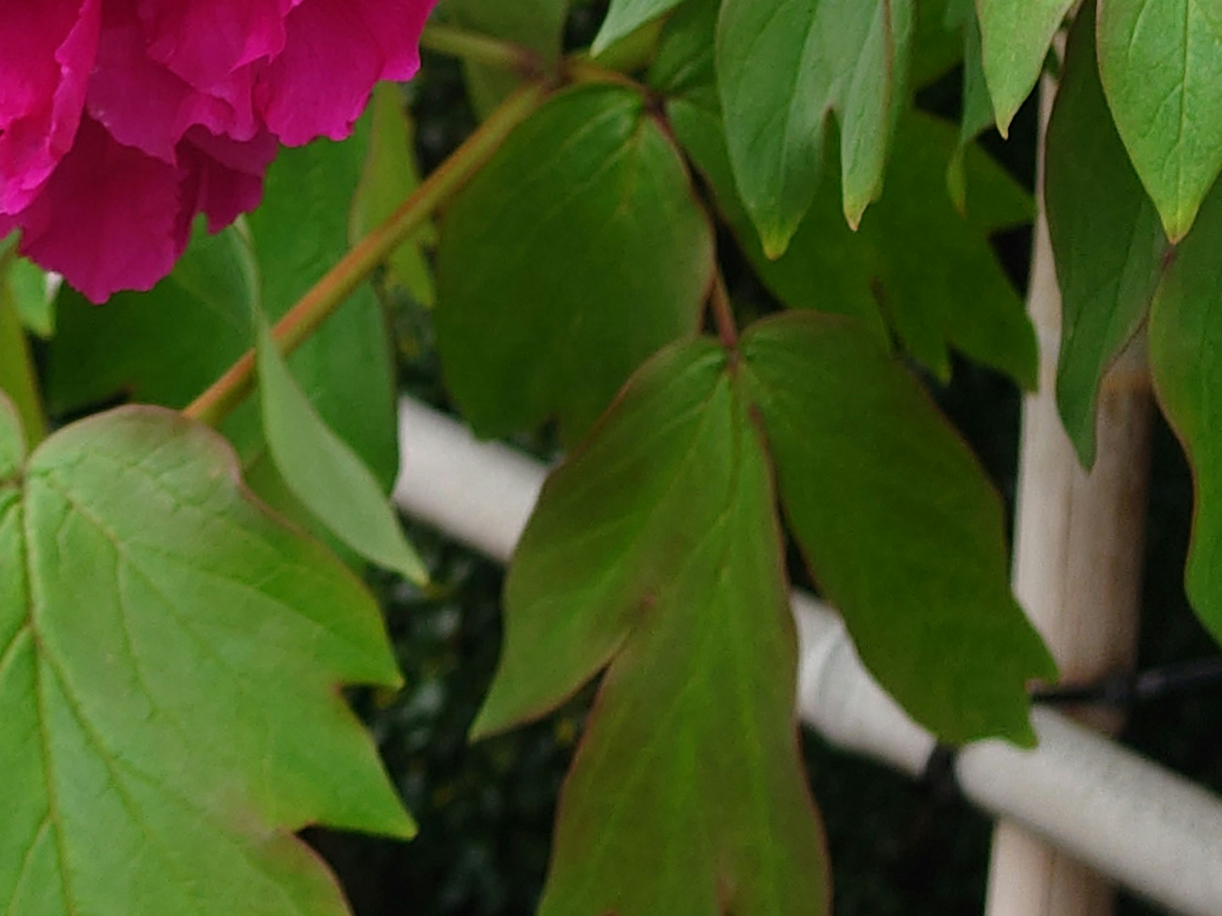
depth of the green plant stem @ <379, 245>: 70.9 cm
farther of pixel <571, 187> and pixel <207, 607>: Pixel <571, 187>
line length pixel <650, 568> to the green plant stem @ <379, 245>: 6.3 cm
camera-to-pixel <650, 568> distance: 72.2 cm
real distance pixel <207, 607> to pixel <198, 116>: 9.3 cm
camera-to-pixel <198, 116> distance: 56.8 cm
